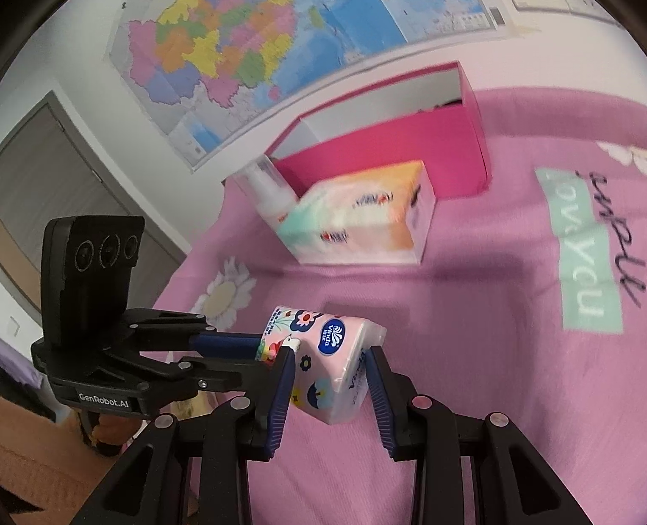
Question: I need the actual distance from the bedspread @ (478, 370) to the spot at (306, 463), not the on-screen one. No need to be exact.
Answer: 12 centimeters

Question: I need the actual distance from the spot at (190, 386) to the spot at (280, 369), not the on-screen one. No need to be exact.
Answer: 6 centimeters

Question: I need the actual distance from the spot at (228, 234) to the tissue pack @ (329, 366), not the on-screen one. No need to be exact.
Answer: 44 centimeters

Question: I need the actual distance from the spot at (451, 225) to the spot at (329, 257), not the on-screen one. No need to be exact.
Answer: 11 centimeters

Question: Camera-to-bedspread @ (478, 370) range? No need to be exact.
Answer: 12 centimeters

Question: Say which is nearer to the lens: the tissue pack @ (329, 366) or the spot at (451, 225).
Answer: the tissue pack @ (329, 366)

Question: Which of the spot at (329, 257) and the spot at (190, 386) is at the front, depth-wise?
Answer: the spot at (190, 386)

